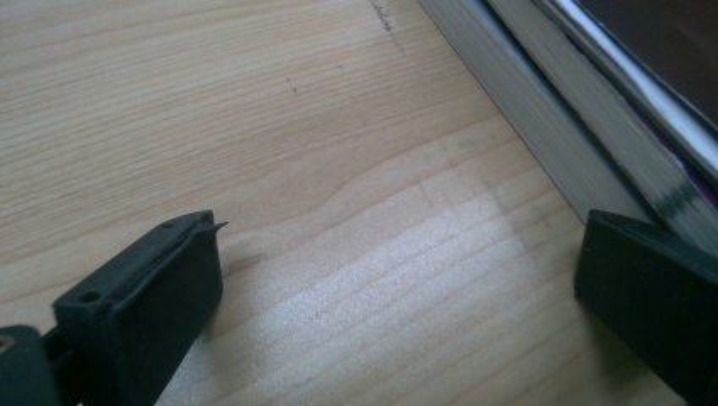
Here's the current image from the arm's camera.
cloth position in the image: Not visible
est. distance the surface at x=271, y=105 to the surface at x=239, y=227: 4.4 cm
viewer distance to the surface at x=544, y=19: 9.2 cm
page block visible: Yes
